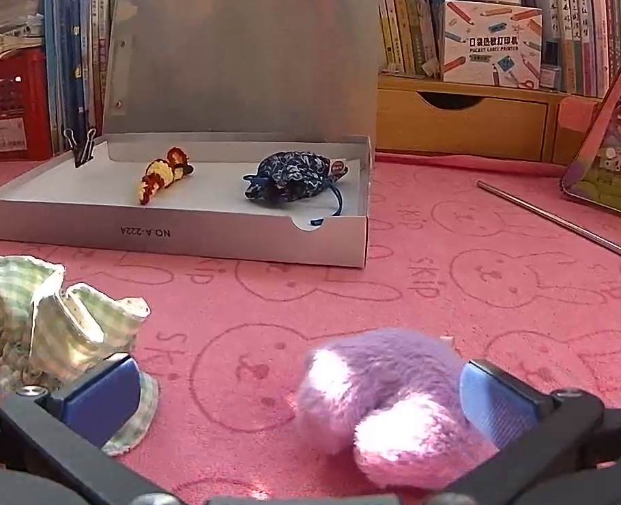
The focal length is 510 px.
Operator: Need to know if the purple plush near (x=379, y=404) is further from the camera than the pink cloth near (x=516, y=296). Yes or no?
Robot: no
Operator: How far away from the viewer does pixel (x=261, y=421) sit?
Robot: Pixel (x=261, y=421) sits about 20.5 cm away.
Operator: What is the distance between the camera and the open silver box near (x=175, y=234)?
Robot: 33.1 cm.
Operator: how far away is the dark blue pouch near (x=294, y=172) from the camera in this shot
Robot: Maybe 40.9 cm.
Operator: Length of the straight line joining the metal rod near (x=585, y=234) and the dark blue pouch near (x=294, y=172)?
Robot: Approximately 24.8 cm.
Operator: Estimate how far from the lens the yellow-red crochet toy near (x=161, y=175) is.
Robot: Close to 44.2 cm.
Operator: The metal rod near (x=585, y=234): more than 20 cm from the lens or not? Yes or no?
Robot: yes
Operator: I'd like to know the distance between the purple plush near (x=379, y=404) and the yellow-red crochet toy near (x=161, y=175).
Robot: Estimated: 33.2 cm.
